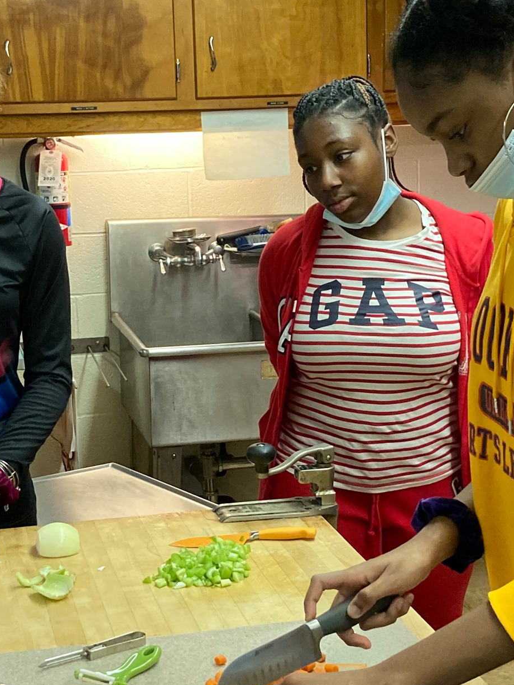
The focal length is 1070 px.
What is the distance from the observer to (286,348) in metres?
2.05

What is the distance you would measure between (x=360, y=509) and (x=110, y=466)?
541 mm

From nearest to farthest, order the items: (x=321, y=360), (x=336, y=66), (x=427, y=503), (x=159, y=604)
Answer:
(x=427, y=503), (x=159, y=604), (x=321, y=360), (x=336, y=66)

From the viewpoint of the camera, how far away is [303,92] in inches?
141

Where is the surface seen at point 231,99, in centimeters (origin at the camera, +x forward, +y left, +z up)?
(351, 8, 80)

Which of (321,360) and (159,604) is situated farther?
(321,360)

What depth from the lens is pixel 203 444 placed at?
330cm

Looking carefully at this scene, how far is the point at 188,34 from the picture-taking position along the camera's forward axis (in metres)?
3.42

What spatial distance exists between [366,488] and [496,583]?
80 cm

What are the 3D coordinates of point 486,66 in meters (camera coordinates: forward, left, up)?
(1.01, -0.22, 0.26)

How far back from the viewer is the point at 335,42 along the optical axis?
3534 millimetres

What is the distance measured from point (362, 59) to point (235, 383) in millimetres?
1241

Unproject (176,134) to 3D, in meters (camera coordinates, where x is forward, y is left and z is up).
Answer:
(3.75, 0.29, 0.73)

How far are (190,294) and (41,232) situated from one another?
80.4 inches

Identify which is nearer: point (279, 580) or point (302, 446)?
point (279, 580)

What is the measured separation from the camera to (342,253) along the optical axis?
81.5 inches

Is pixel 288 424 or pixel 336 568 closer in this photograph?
pixel 336 568

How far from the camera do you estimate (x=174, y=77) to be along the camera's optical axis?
345 cm

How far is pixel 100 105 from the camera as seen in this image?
3411 millimetres

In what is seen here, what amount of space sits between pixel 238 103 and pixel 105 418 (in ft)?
3.98

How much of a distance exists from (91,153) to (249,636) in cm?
260

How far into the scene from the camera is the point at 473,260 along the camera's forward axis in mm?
2062

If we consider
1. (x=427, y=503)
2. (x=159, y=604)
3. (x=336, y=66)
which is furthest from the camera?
(x=336, y=66)
